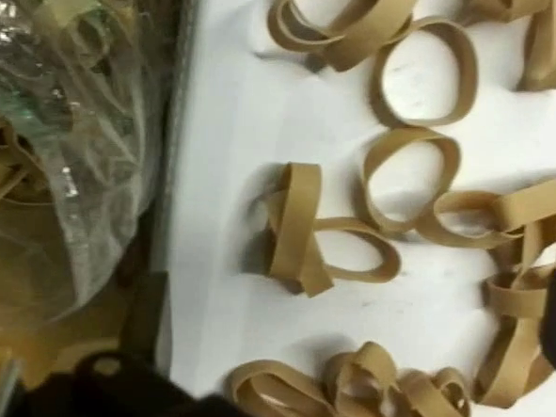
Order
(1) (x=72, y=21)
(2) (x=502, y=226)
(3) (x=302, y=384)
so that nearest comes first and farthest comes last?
(1) (x=72, y=21), (2) (x=502, y=226), (3) (x=302, y=384)

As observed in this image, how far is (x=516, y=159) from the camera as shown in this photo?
305 mm

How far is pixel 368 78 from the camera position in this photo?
28.7 cm

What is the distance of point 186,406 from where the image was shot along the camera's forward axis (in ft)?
0.326

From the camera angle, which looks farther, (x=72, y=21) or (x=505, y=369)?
(x=505, y=369)

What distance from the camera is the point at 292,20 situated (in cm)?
26.8

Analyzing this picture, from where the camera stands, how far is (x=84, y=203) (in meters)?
0.209

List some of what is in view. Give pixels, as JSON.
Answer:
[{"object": "tan rubber bands", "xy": [299, 216]}]

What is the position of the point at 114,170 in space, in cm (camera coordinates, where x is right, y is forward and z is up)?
(-5.6, 23.3, 1.3)

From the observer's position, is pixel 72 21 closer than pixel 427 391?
Yes

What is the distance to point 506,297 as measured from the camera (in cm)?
30.7

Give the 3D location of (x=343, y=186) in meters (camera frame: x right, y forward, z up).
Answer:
(0.028, 0.300, 0.009)

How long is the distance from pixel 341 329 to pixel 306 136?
94mm

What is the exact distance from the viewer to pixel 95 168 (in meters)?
0.220

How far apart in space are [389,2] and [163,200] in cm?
12.3

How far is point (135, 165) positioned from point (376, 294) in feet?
0.424

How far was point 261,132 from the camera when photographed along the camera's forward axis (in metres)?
0.288

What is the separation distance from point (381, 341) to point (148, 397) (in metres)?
0.234
